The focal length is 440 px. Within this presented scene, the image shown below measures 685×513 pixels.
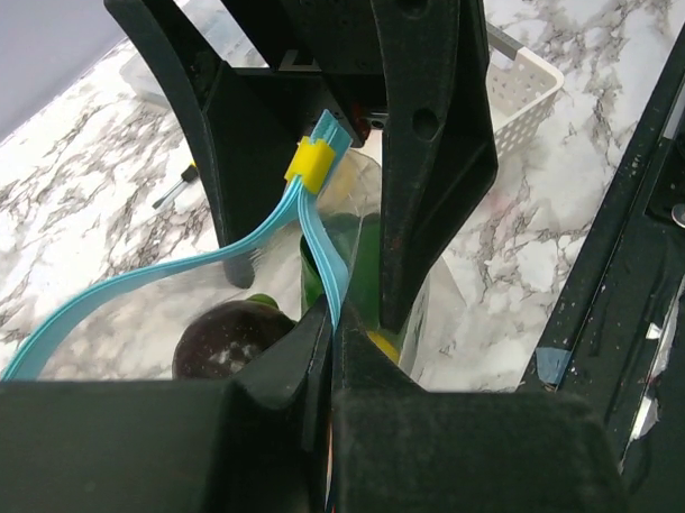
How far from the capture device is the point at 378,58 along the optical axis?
0.146 metres

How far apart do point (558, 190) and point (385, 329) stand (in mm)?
382

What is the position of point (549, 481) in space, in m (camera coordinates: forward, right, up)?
(0.030, 0.014, -0.015)

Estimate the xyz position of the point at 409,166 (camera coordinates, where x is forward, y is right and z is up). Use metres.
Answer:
(0.133, 0.020, 0.027)

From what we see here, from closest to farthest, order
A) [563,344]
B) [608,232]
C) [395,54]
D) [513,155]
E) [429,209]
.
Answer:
1. [395,54]
2. [429,209]
3. [563,344]
4. [608,232]
5. [513,155]

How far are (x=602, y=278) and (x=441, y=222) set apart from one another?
0.323 meters

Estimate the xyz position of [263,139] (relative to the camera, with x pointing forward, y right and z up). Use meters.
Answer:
(0.195, -0.035, 0.051)

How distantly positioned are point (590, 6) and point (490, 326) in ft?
1.607

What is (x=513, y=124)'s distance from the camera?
1.386 feet

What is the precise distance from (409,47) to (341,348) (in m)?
0.077

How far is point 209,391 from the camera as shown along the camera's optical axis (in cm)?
3.4

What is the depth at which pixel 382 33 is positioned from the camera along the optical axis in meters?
0.111

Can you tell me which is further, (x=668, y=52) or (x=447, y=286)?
(x=668, y=52)

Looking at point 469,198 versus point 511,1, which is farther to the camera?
point 511,1

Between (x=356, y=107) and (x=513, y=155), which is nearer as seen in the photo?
(x=356, y=107)

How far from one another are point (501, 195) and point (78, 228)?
19.05 inches

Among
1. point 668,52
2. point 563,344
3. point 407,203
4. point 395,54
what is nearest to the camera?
point 395,54

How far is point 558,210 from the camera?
452 mm

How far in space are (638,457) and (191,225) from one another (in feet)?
1.569

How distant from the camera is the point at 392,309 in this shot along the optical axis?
15.5 cm

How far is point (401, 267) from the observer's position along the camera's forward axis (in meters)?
0.149

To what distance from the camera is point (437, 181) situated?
0.158m

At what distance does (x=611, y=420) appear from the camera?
356mm
